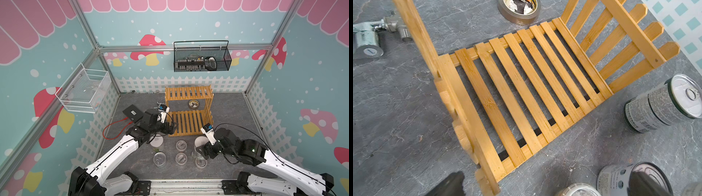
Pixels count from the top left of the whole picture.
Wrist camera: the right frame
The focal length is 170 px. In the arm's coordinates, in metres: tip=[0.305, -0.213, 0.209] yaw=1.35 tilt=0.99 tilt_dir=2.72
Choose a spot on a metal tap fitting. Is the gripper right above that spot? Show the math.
Metal tap fitting: pixel (362, 38)
Where the gripper would land: (507, 184)
Gap right in the image ≈ -0.233 m
Gap up in the image ≈ 0.178 m
Image right, in the arm's axes = (cos(yaw), sin(yaw)) = (cos(1.35), sin(1.35)) = (0.219, 0.976)
Image up, in the arm's axes = (-sin(yaw), cos(yaw)) = (-0.976, 0.219)
Move = gap right × image right + gap up × image up = -0.233 × (0.219, 0.976) + 0.178 × (-0.976, 0.219) = (-0.225, -0.188) m
Target = tip + move = (0.305, -0.213) + (-0.225, -0.188) = (0.080, -0.401) m
Distance to move = √((-0.225)² + (-0.188)²) = 0.293 m
Lined up (within 0.02 m)? 0.293 ≥ 0.02, so no
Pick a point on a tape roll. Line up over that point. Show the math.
Tape roll: pixel (520, 5)
Where the gripper would land: (507, 184)
Gap right in the image ≈ -0.006 m (as if seen from straight overhead; perspective puts the point's pixel right of the landing spot)
Gap up in the image ≈ 0.353 m
Image right, in the arm's axes = (cos(yaw), sin(yaw)) = (cos(1.35), sin(1.35)) = (0.219, 0.976)
Image up, in the arm's axes = (-sin(yaw), cos(yaw)) = (-0.976, 0.219)
Move = gap right × image right + gap up × image up = -0.006 × (0.219, 0.976) + 0.353 × (-0.976, 0.219) = (-0.346, 0.071) m
Target = tip + move = (0.305, -0.213) + (-0.346, 0.071) = (-0.041, -0.142) m
Distance to move = √((-0.346)² + 0.071²) = 0.353 m
Lined up before the move (within 0.02 m)? 0.353 ≥ 0.02, so no
